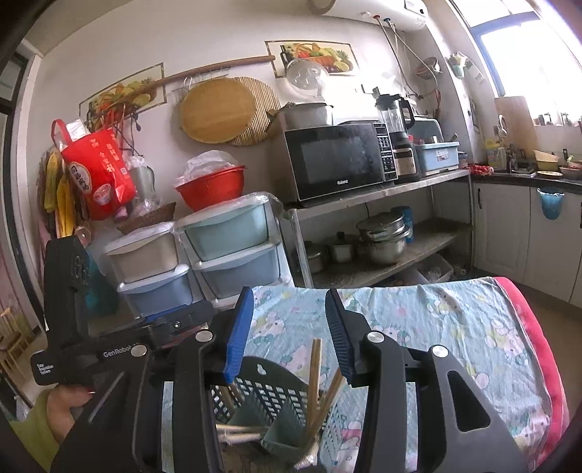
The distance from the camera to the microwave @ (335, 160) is 30.5 in.
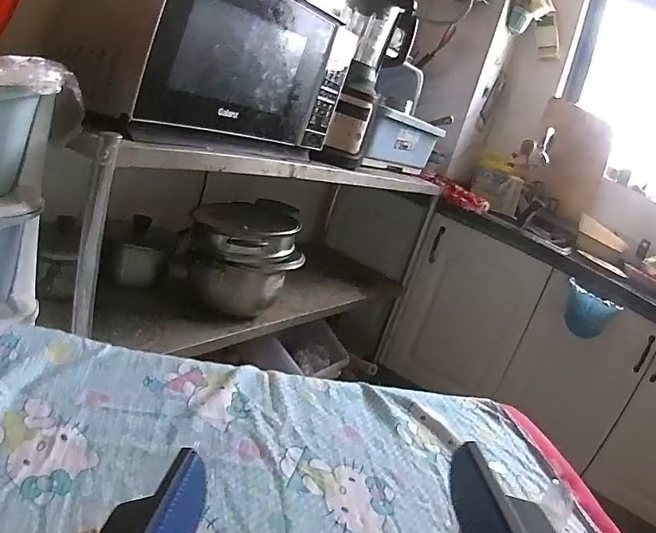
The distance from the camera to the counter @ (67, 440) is 14.6 in.
